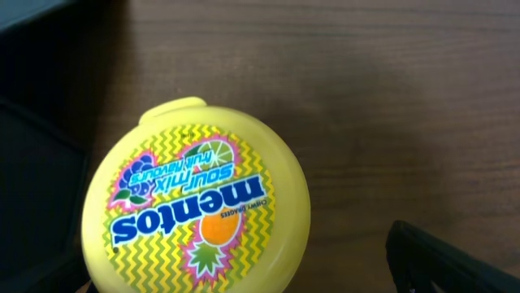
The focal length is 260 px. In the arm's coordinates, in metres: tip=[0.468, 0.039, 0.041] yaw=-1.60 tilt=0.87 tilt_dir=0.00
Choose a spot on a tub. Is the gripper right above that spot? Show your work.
Tub: pixel (200, 212)
Where the gripper would land: (257, 242)
Gap right in the image ≈ -0.011 m
Gap up in the image ≈ 0.003 m
Image right, in the arm's axes = (cos(yaw), sin(yaw)) = (cos(-1.60), sin(-1.60)) = (-0.029, -1.000)
Image up, in the arm's axes = (-sin(yaw), cos(yaw)) = (1.000, -0.029)
Move = gap right × image right + gap up × image up = -0.011 × (-0.029, -1.000) + 0.003 × (1.000, -0.029) = (0.003, 0.011) m
Target = tip + move = (0.468, 0.039) + (0.003, 0.011) = (0.471, 0.050) m
Distance to move = √(0.003² + 0.011²) = 0.011 m
Lined up (within 0.02 m)? 0.011 < 0.02, so yes
